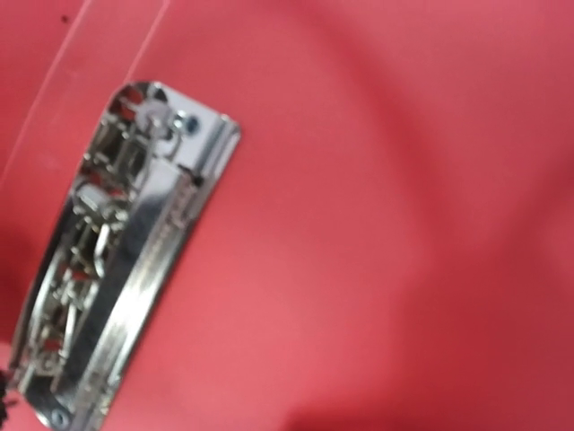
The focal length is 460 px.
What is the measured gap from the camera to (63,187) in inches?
4.41

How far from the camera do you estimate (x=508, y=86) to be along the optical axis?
8.5 cm

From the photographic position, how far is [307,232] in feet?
0.32

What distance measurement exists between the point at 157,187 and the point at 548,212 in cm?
8.3

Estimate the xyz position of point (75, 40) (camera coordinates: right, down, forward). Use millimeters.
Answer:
(-55, -46, 110)

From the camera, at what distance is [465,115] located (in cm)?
8.7

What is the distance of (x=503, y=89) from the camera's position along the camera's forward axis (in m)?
0.09

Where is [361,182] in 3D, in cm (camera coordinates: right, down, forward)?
(1.6, -0.7, 9.3)

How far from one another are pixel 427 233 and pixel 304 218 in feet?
0.08

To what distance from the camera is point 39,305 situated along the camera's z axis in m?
0.11

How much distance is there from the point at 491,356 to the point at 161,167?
0.266 ft

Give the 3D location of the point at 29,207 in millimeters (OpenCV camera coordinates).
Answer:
(-68, -2, 114)

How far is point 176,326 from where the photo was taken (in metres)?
0.10

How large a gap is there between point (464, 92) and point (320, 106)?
0.03m

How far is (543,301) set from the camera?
8.2cm

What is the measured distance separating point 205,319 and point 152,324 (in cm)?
1.4

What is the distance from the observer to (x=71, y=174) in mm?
112
